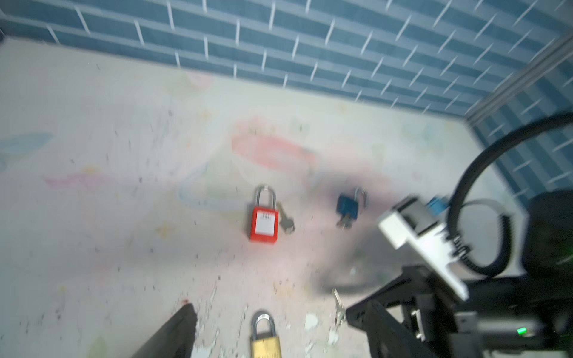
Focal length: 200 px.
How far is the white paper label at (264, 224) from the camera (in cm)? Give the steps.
Real size ≈ 3.2 cm
Edge pixels: (264, 234), (266, 212)
Apparent size = √((266 − 264)² + (234 − 212)²) = 22 px
Depth = focal length × real size ÷ apparent size = 200 × 3.2 ÷ 22 = 29.1 cm
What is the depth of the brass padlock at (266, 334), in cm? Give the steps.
Real size ≈ 3.0 cm
Edge pixels: (252, 334), (276, 334)
Apparent size = 276 − 252 = 24 px
Depth = focal length × real size ÷ apparent size = 200 × 3.0 ÷ 24 = 25.0 cm
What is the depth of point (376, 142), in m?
0.481
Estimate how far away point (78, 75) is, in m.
0.352
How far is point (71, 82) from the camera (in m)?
0.344
